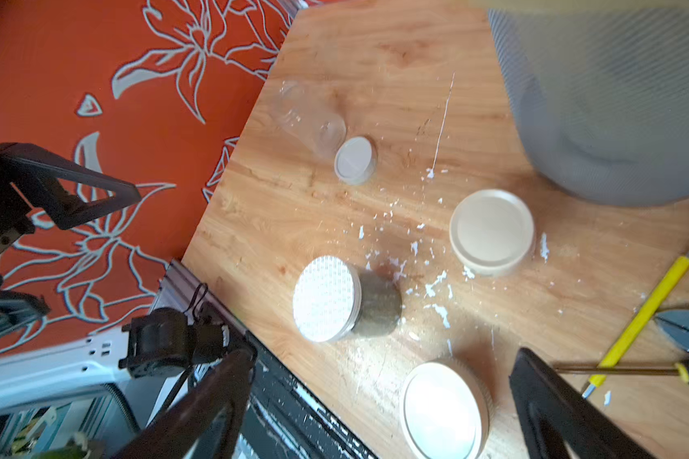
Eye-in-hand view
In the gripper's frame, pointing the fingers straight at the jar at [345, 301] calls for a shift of 4.0 cm to the left and 12.0 cm down.
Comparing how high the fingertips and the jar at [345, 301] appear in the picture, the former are lower.
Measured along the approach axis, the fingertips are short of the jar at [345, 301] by 15.2 cm.
